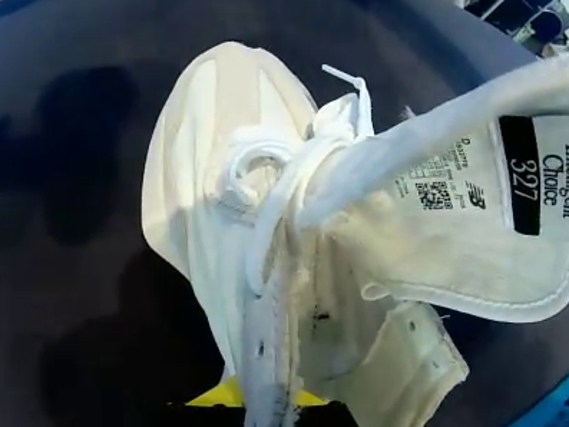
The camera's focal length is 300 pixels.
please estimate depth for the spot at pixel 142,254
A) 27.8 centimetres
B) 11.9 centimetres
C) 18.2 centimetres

C)

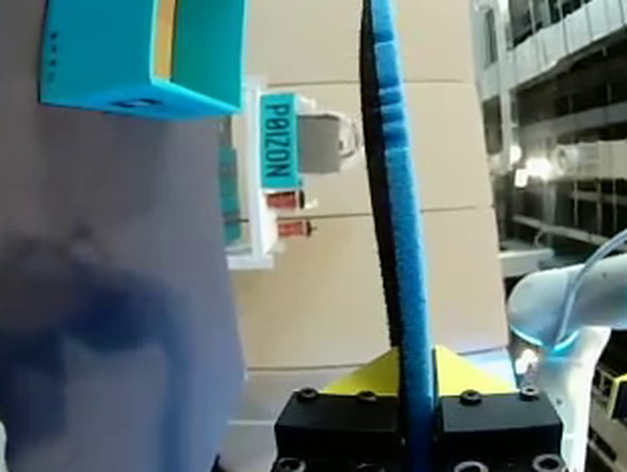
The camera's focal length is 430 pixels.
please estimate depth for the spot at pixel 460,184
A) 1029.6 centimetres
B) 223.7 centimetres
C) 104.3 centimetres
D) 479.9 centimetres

B)

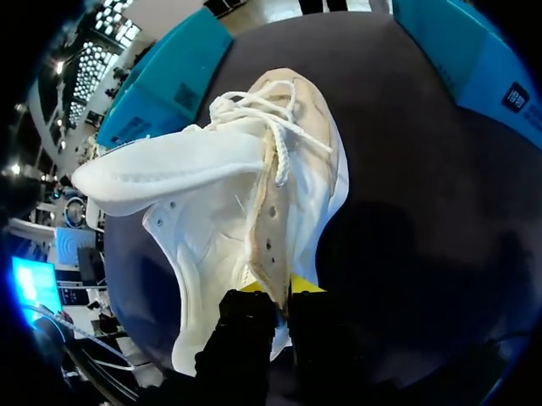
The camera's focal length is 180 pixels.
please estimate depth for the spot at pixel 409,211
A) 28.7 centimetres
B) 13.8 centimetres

B)

